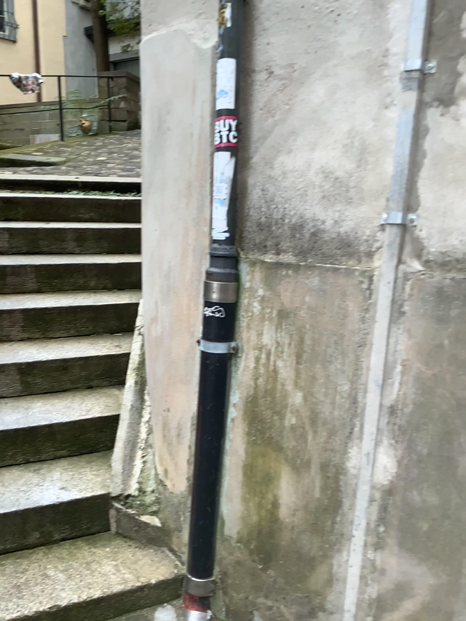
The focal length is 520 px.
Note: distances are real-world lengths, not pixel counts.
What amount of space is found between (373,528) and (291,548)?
299 mm

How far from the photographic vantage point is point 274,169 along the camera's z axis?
5.40 ft

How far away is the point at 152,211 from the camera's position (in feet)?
6.48

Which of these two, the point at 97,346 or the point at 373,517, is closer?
the point at 373,517

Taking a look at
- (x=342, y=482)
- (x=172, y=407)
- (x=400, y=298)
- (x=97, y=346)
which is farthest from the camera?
(x=97, y=346)

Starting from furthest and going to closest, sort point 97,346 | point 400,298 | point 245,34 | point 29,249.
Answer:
point 29,249 → point 97,346 → point 245,34 → point 400,298

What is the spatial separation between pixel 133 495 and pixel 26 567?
1.47 feet

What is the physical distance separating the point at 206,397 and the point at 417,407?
685 millimetres

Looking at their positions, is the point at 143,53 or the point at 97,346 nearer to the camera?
the point at 143,53

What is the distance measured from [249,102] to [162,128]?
375mm

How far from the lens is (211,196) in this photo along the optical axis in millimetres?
1659

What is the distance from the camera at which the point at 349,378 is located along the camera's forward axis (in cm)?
149

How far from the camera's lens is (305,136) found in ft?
5.18

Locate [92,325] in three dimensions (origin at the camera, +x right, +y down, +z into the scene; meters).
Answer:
(-0.78, 0.12, 2.87)

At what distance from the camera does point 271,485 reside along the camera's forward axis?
65.5 inches

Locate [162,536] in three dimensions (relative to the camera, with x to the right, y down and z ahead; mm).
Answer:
(-265, 887, 1965)

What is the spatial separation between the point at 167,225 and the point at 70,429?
3.48 feet

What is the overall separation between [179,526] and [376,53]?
1.70m

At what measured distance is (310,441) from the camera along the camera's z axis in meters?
1.58

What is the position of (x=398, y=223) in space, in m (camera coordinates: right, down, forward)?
(0.45, -0.22, 1.41)

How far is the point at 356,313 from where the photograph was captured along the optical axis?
1.47m

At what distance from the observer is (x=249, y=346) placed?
66.6 inches

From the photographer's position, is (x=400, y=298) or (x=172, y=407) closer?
(x=400, y=298)
